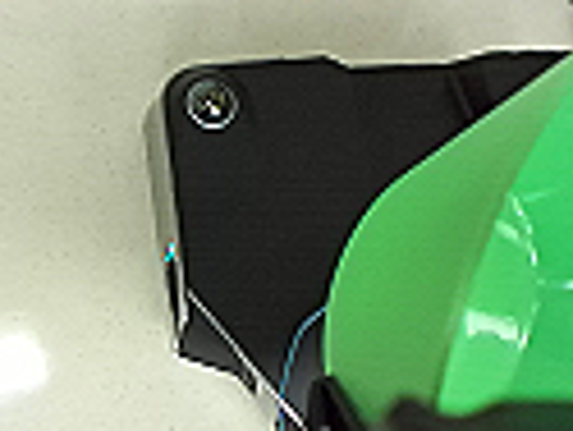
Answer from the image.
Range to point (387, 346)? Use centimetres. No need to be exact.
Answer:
13 centimetres
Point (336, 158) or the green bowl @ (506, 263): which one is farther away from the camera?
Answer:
point (336, 158)
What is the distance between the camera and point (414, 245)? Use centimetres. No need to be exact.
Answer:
13 centimetres
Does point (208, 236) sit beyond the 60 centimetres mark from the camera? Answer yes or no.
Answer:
no
